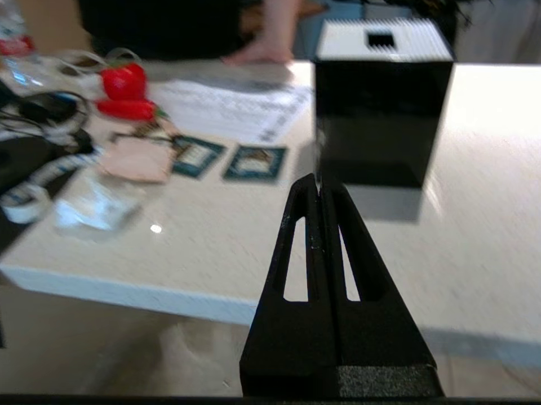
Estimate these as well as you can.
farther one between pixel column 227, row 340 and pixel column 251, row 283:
pixel column 227, row 340
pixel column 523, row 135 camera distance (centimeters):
49
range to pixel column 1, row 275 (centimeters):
38
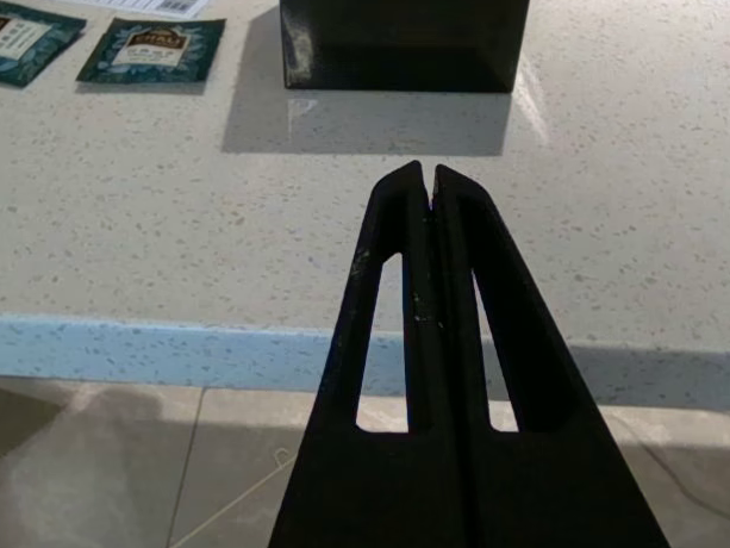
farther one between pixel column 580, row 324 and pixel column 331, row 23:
pixel column 331, row 23
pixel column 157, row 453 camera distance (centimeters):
128
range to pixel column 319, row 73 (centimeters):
42
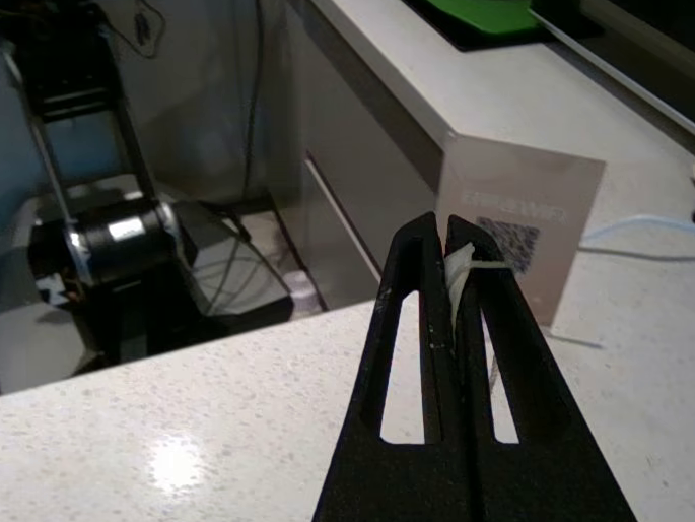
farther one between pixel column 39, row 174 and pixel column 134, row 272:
pixel column 39, row 174
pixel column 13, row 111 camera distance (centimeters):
137
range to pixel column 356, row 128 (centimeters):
105
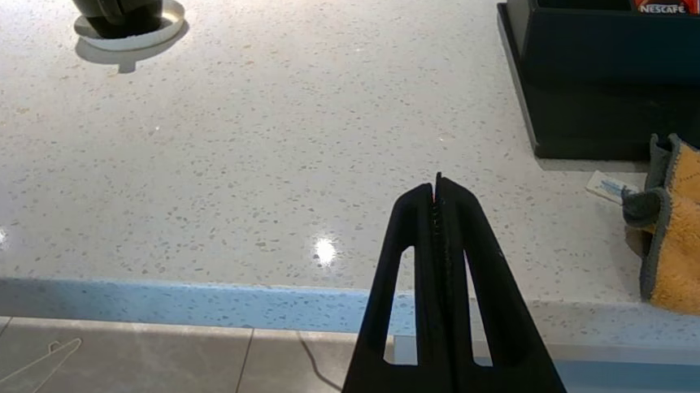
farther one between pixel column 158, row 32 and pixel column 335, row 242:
pixel column 158, row 32
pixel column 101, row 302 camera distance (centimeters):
32
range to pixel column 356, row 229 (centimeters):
32
